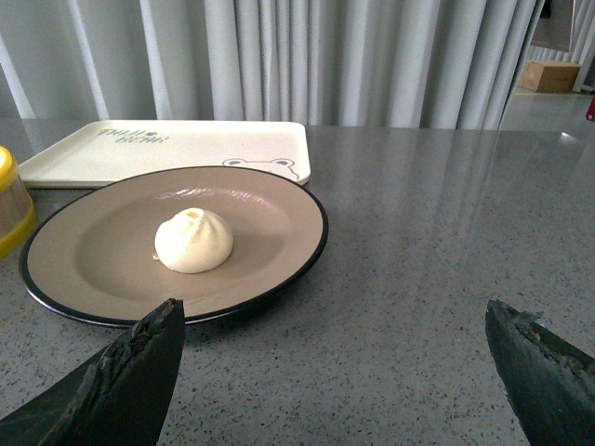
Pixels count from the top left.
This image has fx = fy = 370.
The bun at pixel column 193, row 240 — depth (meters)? 0.265 meters.
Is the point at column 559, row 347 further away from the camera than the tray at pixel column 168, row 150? No.
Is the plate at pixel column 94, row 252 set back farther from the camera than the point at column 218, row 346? Yes.
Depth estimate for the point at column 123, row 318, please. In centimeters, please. 20.2 centimeters.
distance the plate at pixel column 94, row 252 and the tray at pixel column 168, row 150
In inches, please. 13.1 inches.
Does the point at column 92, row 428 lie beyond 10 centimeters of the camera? No.
